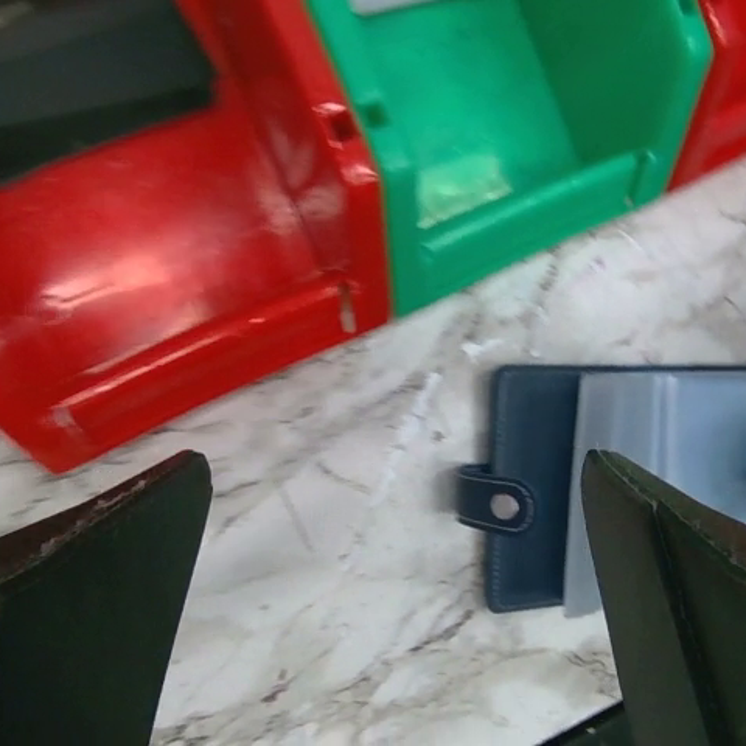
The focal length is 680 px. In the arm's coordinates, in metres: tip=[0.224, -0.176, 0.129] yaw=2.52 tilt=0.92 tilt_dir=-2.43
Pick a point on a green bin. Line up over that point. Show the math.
Green bin: at (522, 97)
Spot straight below the gripper: (319, 433)
Error right in the picture ≈ 0.082 m
Error up in the picture ≈ 0.138 m
Picture right, in the arm's axes = (cos(yaw), sin(yaw)) = (cos(2.52), sin(2.52)) = (-0.813, 0.582)
Picture up, in the arm's axes = (-sin(yaw), cos(yaw)) = (-0.582, -0.813)
Move = error right * picture right + error up * picture up = 0.082 * (-0.813, 0.582) + 0.138 * (-0.582, -0.813) = (-0.147, -0.064) m
New position = tip + move = (0.224, -0.176) + (-0.147, -0.064) = (0.077, -0.240) m
Distance to move = sqrt((-0.147)^2 + (-0.064)^2) = 0.160 m
Lined up already (within 0.02 m)? 0.160 >= 0.02, so no
